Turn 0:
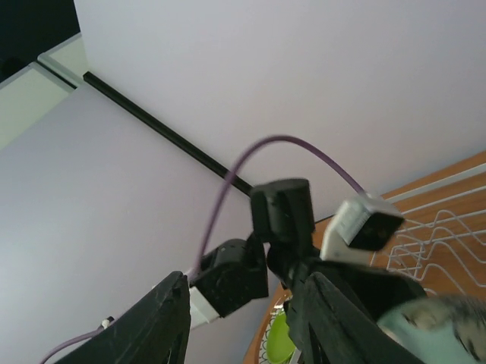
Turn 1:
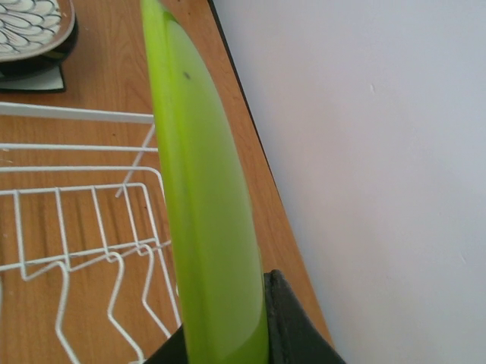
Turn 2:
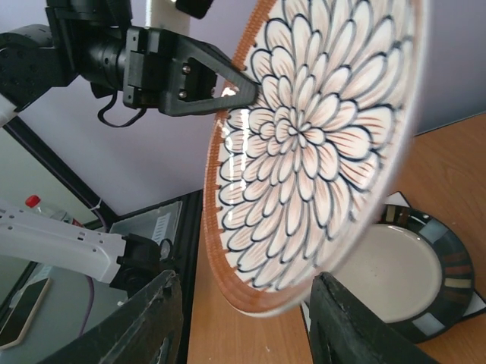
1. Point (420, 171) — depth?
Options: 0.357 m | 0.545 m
0.545 m
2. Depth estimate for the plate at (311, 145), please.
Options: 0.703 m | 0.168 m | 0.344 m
0.168 m
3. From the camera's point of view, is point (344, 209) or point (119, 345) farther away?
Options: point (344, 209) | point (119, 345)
point (344, 209)
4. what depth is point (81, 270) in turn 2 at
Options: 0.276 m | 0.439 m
0.439 m
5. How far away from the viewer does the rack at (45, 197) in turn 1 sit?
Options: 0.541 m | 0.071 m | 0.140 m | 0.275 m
0.275 m
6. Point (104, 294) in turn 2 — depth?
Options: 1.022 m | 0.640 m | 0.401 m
0.640 m
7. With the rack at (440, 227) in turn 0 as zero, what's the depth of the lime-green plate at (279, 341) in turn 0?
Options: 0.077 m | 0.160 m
0.160 m
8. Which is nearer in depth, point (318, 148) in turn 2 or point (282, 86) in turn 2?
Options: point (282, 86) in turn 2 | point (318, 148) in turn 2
point (318, 148) in turn 2
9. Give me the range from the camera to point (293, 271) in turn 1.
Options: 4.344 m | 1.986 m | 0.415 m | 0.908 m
0.415 m
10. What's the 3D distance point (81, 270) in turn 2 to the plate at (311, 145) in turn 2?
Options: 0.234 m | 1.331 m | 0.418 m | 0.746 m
0.418 m
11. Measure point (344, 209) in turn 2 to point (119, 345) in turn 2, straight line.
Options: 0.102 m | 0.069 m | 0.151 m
0.102 m
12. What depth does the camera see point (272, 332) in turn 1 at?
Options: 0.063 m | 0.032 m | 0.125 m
0.063 m
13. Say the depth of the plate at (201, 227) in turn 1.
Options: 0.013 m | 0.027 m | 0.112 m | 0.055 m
0.055 m
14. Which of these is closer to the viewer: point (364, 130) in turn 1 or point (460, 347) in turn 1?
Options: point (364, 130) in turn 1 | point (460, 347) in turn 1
point (460, 347) in turn 1
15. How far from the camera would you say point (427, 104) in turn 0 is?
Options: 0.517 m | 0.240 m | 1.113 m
0.517 m
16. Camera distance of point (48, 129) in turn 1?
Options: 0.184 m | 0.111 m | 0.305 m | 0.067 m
0.305 m
